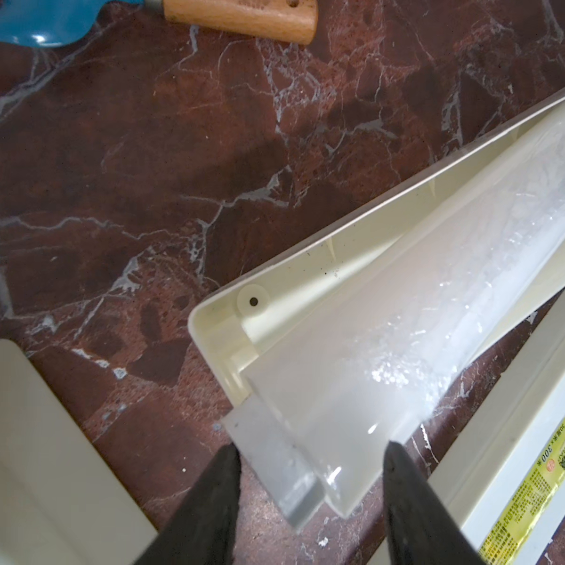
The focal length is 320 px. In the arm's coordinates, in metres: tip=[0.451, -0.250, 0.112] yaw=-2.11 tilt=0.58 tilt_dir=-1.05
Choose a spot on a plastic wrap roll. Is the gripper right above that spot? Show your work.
Plastic wrap roll: pixel (422, 312)
Going straight down, the gripper lands at: (311, 460)
Gap right in the image: about 0.041 m
Gap up in the image: about 0.041 m
Image right, in the arm's axes = (cos(yaw), sin(yaw)) = (cos(-2.11), sin(-2.11)) = (-0.513, -0.858)
Image up, in the arm's axes = (-sin(yaw), cos(yaw)) = (0.858, -0.513)
Move = gap right * image right + gap up * image up = 0.041 * (-0.513, -0.858) + 0.041 * (0.858, -0.513) = (0.014, -0.056) m
New position = tip + move = (0.451, -0.250) + (0.014, -0.056) = (0.465, -0.306) m
Distance to move = sqrt(0.014^2 + (-0.056)^2) = 0.058 m
Lined up (within 0.02 m)? 0.058 >= 0.02, so no
